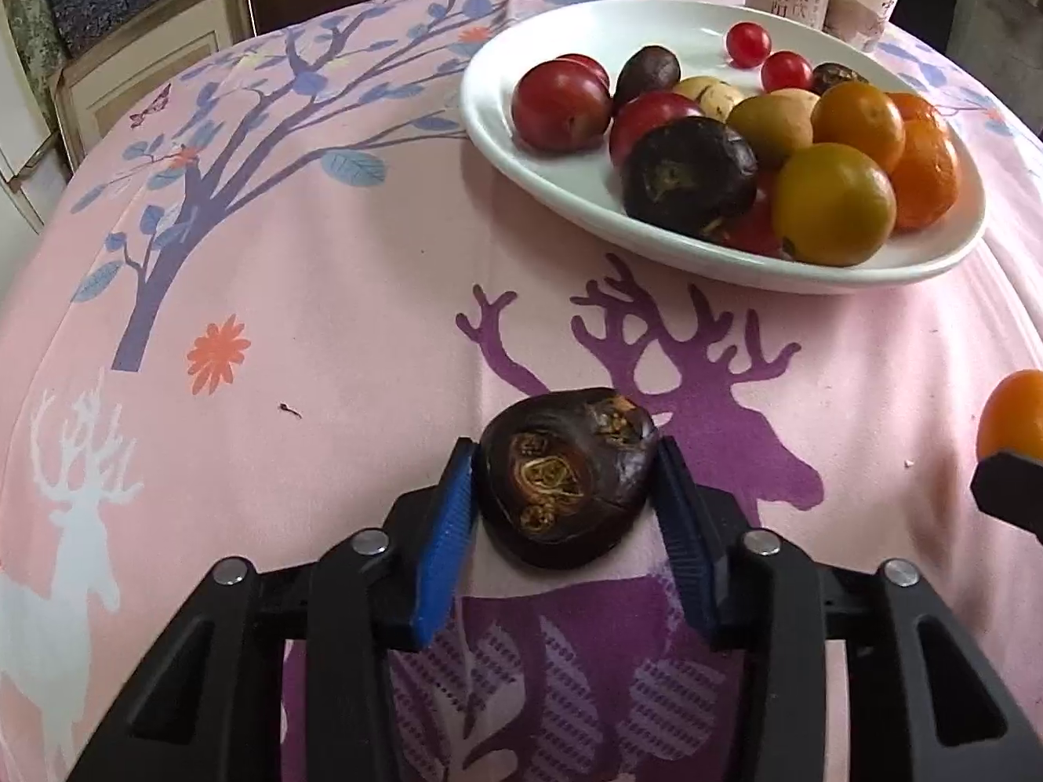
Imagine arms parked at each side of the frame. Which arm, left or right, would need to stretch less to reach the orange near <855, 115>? right
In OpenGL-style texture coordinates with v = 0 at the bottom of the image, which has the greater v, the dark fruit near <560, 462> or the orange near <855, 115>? the orange
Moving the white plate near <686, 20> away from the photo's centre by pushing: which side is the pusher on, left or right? left
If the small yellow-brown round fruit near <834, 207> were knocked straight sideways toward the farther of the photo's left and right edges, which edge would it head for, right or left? left
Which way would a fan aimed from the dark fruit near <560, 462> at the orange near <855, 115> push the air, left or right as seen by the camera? right
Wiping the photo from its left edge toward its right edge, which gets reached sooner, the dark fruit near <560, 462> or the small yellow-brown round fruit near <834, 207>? the dark fruit
